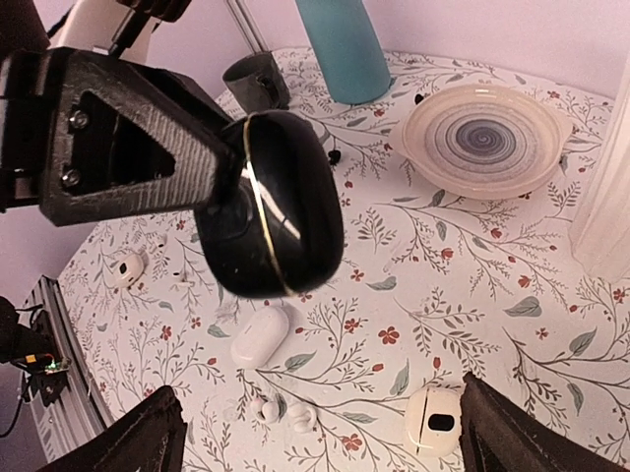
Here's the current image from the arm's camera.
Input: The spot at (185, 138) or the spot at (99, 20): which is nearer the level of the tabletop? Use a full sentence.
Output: Of the spot at (185, 138) and the spot at (99, 20), the spot at (185, 138) is lower.
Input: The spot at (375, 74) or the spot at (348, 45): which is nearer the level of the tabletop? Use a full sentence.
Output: The one that's lower is the spot at (375, 74).
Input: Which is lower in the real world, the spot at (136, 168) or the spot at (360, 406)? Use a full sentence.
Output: The one that's lower is the spot at (360, 406).
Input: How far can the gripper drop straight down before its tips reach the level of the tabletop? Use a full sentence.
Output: The fingertips are 7.0 in off the tabletop.
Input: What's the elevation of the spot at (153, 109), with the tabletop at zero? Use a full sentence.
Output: The spot at (153, 109) is 9.8 in above the tabletop.
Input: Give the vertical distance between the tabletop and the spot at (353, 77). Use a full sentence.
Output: Measured up from the tabletop, the spot at (353, 77) is at 2.0 in.
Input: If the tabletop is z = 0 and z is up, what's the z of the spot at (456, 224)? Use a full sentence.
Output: The spot at (456, 224) is 0.0 in above the tabletop.
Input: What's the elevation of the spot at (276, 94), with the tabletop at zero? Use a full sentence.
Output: Relative to the tabletop, the height of the spot at (276, 94) is 1.3 in.
